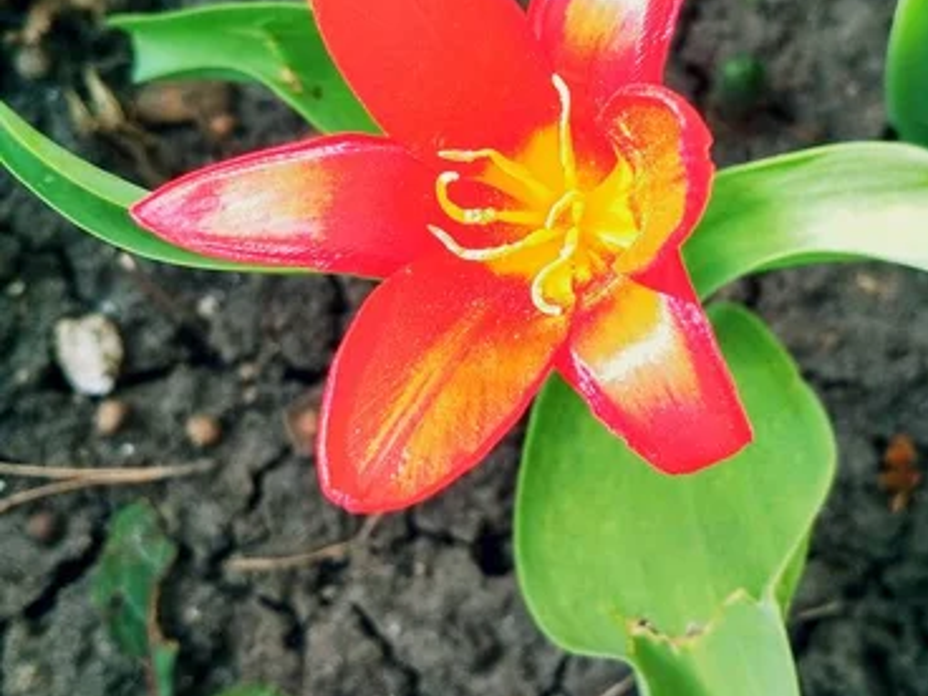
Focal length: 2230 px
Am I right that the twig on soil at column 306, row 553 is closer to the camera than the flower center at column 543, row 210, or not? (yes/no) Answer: no
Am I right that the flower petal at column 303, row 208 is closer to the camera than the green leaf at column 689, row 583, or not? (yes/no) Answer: yes
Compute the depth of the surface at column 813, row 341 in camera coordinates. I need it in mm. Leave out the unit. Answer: 422
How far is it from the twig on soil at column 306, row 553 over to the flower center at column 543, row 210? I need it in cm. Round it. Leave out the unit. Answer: 12
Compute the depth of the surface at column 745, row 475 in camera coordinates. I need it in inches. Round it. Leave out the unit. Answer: 14
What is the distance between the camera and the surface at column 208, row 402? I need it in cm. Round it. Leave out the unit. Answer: 42
